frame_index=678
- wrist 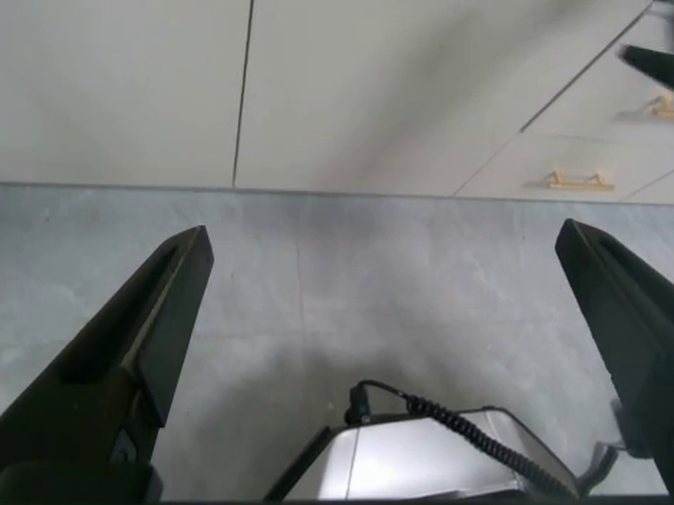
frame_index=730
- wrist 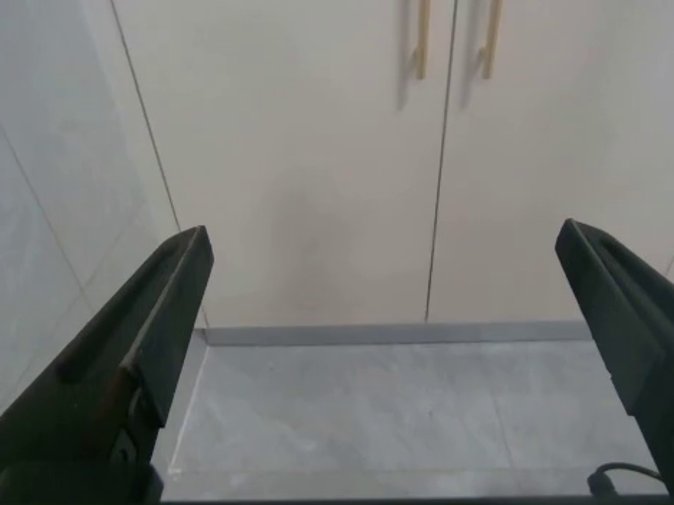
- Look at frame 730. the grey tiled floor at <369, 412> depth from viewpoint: 80.1 centimetres
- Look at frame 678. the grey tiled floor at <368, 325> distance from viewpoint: 82.1 centimetres
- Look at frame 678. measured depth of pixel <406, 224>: 90.5 centimetres
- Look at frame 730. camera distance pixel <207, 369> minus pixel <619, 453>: 14.8 centimetres
